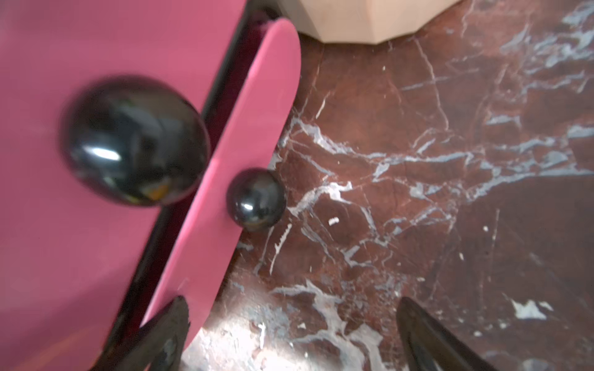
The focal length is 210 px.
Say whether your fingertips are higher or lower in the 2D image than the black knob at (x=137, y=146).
lower
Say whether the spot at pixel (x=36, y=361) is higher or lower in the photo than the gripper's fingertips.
lower
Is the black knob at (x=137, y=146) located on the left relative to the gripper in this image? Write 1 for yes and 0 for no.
1
